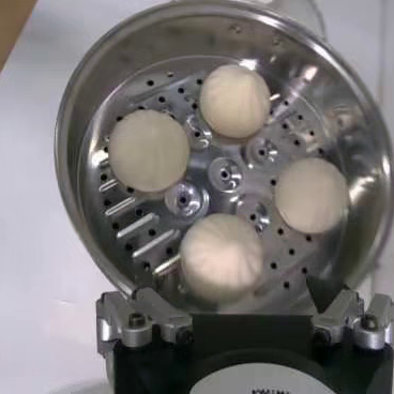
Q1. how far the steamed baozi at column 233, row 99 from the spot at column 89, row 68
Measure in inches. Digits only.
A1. 5.2

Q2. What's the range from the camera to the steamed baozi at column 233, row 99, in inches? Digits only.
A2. 13.5

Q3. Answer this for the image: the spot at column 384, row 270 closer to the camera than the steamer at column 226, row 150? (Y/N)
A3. N

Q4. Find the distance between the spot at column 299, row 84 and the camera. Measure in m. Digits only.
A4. 0.389

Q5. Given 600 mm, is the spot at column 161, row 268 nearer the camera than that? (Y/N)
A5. Y

